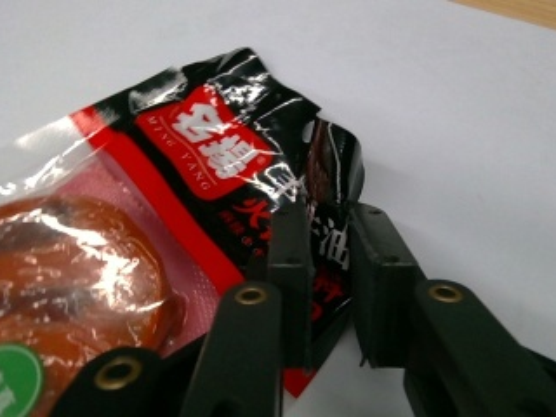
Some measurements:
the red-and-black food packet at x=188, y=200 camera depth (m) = 0.09
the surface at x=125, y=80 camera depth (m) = 0.15
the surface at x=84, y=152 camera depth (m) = 0.12
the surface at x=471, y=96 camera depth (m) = 0.14
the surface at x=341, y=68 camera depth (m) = 0.15
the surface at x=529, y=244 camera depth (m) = 0.11
